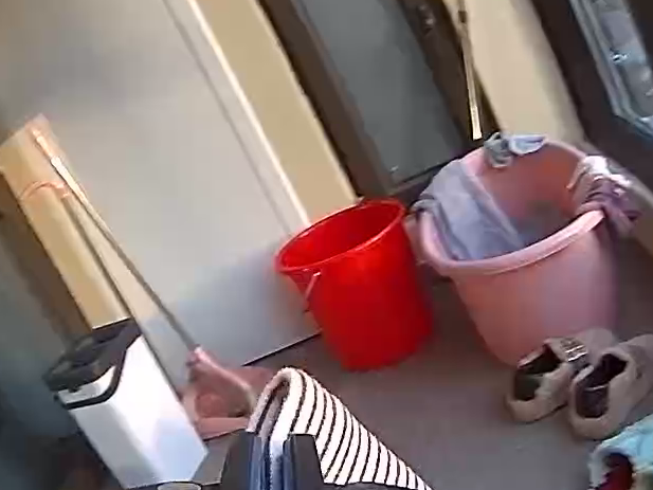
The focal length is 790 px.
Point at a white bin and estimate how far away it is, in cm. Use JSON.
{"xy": [111, 381], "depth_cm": 163.5}
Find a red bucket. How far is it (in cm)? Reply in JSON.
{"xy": [352, 271], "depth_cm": 171.4}
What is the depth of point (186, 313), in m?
2.132
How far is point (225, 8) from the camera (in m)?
1.895
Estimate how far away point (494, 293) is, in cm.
146.5
